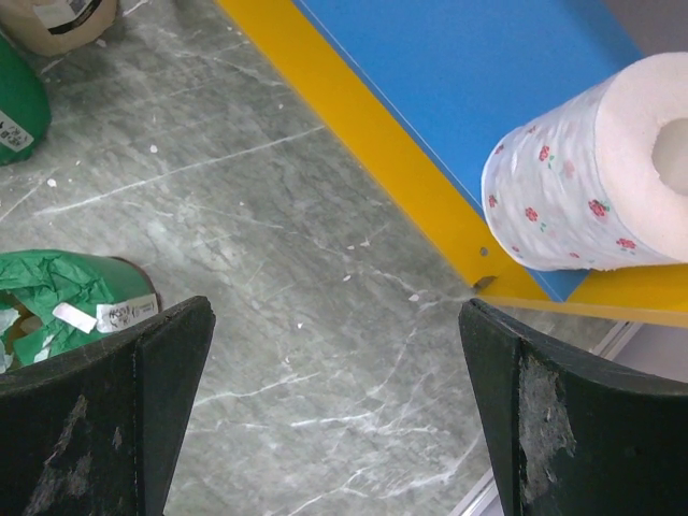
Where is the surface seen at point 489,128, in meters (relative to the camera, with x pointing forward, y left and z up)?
(0.315, -0.103, 0.095)

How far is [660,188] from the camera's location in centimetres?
20.6

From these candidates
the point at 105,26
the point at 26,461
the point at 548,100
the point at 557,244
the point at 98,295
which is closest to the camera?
the point at 26,461

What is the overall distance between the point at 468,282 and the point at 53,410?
0.42m

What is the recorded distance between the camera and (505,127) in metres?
0.32

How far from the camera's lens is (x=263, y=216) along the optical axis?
0.42 meters

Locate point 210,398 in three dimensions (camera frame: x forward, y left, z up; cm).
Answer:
(40.4, 13.6, -13.8)

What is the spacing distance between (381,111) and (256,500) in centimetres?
41.1

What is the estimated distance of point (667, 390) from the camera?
0.214 ft

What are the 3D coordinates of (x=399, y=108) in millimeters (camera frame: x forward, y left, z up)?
(304, -34, 106)

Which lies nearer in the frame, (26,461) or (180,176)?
(26,461)

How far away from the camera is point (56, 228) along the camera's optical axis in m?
0.39

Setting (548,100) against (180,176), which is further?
(180,176)

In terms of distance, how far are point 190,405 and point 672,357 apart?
0.54m

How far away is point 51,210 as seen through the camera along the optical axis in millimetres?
386

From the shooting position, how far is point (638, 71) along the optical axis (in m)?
0.21

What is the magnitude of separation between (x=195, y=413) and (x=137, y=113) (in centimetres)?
29.3

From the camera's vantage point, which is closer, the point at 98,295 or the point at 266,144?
the point at 98,295

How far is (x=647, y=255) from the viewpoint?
0.704 ft

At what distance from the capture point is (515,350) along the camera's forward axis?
10.5 centimetres

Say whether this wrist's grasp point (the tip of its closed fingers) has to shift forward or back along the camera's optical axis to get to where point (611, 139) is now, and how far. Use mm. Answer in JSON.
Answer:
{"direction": "forward", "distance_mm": 53}

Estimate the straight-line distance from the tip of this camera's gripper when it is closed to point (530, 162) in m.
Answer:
0.17

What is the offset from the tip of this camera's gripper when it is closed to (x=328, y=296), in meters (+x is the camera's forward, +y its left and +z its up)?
(0.282, 0.021, -0.025)

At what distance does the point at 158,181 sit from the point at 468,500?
458 millimetres

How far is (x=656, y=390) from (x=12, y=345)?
33.8 cm

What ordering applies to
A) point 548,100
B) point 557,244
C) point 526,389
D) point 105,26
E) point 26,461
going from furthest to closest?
point 105,26 > point 548,100 > point 557,244 > point 526,389 > point 26,461

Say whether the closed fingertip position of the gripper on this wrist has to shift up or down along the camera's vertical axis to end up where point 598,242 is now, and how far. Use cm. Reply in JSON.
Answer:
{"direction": "up", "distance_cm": 2.4}
